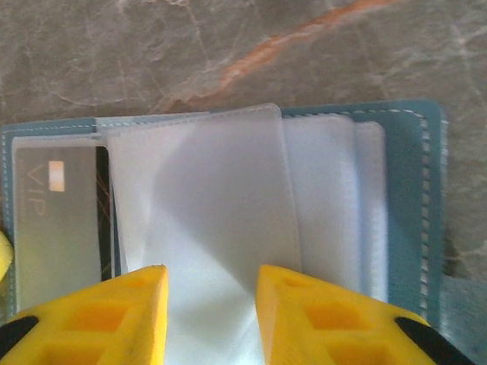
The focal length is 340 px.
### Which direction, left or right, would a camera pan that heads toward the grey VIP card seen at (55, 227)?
left

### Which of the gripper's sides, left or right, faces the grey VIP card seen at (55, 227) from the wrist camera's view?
left

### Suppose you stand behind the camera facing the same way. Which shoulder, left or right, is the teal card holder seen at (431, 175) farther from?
left

